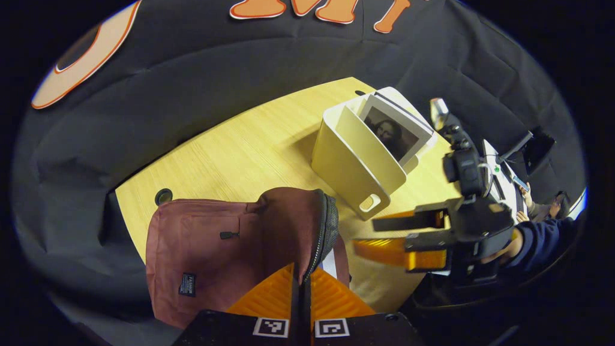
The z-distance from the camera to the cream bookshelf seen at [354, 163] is 36.6 cm.
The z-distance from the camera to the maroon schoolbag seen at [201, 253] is 27.2 cm.
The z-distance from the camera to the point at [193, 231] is 28.3 cm.
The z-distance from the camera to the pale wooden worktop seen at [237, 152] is 49.3 cm.
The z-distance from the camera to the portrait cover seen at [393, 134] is 40.2 cm.
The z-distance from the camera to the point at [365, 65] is 68.7 cm.
